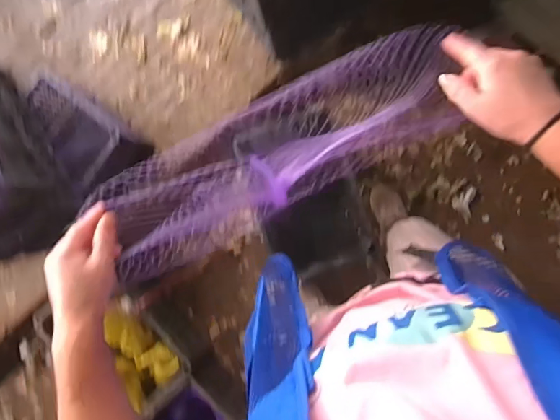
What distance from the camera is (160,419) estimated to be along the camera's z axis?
1.214 metres

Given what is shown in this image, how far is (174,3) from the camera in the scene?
4.145 feet

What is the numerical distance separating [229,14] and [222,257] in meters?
0.785

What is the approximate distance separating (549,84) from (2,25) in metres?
1.584

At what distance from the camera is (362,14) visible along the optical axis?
1233 mm

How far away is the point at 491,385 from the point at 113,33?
55.90 inches

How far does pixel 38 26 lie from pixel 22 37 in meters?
0.066

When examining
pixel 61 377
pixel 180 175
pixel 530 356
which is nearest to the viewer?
pixel 530 356

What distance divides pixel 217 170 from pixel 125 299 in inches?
36.76

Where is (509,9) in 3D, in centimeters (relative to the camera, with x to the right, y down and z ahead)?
(66.7, -58.1, 115.9)

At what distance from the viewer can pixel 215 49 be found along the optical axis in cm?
125.4

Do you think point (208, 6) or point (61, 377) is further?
point (208, 6)

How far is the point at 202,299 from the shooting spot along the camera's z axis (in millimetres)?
1391

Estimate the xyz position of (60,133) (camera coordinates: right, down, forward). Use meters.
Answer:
(-0.709, -0.248, 1.288)

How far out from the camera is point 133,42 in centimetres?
128.0

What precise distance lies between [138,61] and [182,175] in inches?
39.29

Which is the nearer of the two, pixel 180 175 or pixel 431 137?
pixel 180 175

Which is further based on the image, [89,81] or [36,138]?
[89,81]

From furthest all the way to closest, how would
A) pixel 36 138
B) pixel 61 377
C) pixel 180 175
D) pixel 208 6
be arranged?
pixel 208 6 > pixel 36 138 > pixel 180 175 > pixel 61 377

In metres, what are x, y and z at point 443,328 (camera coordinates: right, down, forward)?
(0.103, 0.075, 0.252)

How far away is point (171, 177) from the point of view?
44.4 cm

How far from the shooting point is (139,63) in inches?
50.22

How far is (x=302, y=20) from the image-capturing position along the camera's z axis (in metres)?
1.096
